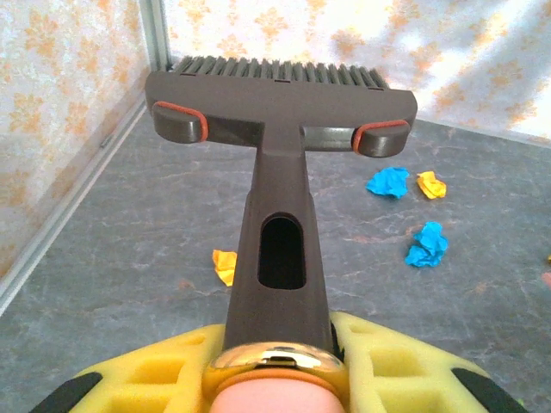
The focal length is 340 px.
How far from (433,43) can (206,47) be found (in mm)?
419

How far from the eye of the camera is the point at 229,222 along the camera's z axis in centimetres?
45.8

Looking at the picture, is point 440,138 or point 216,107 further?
point 440,138

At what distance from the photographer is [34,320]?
1.170 feet

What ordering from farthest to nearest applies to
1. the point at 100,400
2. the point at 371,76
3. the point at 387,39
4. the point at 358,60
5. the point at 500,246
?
1. the point at 358,60
2. the point at 387,39
3. the point at 500,246
4. the point at 371,76
5. the point at 100,400

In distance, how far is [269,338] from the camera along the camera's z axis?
0.065 m

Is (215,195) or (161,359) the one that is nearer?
(161,359)

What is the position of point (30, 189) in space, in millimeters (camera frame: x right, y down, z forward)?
(-315, -23, 439)

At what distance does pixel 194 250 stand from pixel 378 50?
1.575 feet

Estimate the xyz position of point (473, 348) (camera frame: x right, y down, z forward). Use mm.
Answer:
(235, 165, 391)

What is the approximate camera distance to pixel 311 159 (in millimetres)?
548

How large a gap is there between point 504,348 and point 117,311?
448 mm

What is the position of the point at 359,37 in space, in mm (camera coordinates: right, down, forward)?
(156, -302, 596)

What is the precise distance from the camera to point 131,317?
1.212 feet

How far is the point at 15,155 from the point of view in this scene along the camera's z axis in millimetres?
403

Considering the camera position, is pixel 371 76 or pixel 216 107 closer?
pixel 216 107

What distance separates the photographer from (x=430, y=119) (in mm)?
664

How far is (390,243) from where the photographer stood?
1.530 feet

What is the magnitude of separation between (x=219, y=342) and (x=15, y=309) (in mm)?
396

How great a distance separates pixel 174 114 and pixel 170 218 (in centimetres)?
31.9

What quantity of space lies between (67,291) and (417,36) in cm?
64.9

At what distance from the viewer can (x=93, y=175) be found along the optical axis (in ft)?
1.579

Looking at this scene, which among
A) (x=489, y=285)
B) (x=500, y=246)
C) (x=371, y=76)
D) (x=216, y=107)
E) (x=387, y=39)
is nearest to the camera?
(x=216, y=107)
